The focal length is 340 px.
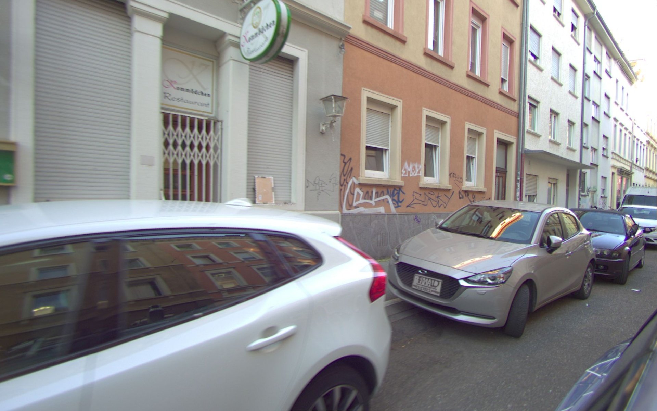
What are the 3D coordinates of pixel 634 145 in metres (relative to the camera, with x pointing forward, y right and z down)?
(29.31, 26.81, -4.67)

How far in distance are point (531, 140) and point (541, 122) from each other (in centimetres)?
150

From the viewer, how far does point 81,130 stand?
4.27 metres

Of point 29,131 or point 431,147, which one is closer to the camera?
point 29,131

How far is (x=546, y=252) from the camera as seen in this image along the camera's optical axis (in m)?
4.19

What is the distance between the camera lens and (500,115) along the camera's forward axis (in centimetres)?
1148

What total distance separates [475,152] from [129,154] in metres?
9.95

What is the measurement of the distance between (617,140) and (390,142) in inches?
995

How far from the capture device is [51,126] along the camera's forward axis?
160 inches

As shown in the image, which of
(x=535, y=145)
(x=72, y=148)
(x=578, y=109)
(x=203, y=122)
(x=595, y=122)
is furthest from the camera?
(x=595, y=122)

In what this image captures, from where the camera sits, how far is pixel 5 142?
3643 mm

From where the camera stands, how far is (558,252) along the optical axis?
14.4 feet

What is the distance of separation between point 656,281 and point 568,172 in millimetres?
11926

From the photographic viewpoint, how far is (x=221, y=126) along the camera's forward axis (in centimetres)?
556

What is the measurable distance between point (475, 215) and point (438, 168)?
13.8ft

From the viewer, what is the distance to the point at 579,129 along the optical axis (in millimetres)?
18161

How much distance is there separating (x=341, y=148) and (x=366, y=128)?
113 cm

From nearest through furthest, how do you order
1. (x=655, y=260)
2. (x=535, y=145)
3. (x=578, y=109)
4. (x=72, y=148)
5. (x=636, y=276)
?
(x=72, y=148), (x=636, y=276), (x=655, y=260), (x=535, y=145), (x=578, y=109)

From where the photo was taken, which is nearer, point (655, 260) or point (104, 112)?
point (104, 112)

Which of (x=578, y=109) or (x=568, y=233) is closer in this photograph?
(x=568, y=233)

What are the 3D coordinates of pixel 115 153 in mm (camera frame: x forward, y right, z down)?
(4511, -2775, -609)

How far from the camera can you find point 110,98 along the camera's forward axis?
4.45m

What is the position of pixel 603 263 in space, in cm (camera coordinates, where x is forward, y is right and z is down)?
(647, 532, 113)
